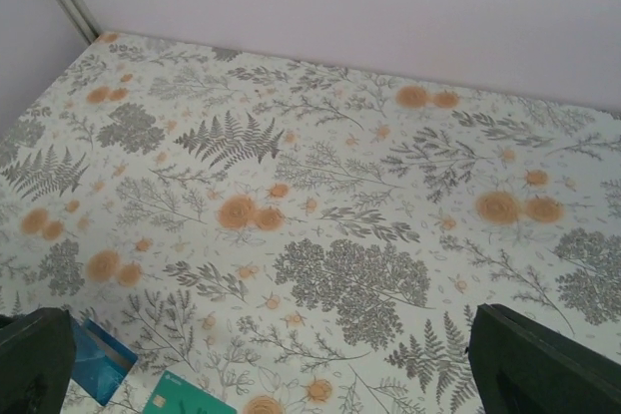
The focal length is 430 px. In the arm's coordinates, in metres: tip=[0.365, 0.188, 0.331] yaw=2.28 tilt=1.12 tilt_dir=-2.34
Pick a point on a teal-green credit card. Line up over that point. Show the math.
Teal-green credit card: at (175, 391)
Going straight down, the gripper lands: below the picture
Error right in the picture: about -0.169 m
Error up in the picture: about 0.059 m
Picture right, in the arm's axes = (cos(yaw), sin(yaw)) = (cos(2.28), sin(2.28)) = (-0.651, 0.759)
Picture up, in the arm's axes = (-sin(yaw), cos(yaw)) = (-0.759, -0.651)
Move = error right * picture right + error up * picture up = -0.169 * (-0.651, 0.759) + 0.059 * (-0.759, -0.651) = (0.065, -0.167) m
Goal = tip + move = (0.365, 0.188) + (0.065, -0.167) = (0.430, 0.021) m
Length of the move = sqrt(0.065^2 + (-0.167)^2) = 0.179 m
Lined up before the move (within 0.02 m)? 0.179 >= 0.02, so no
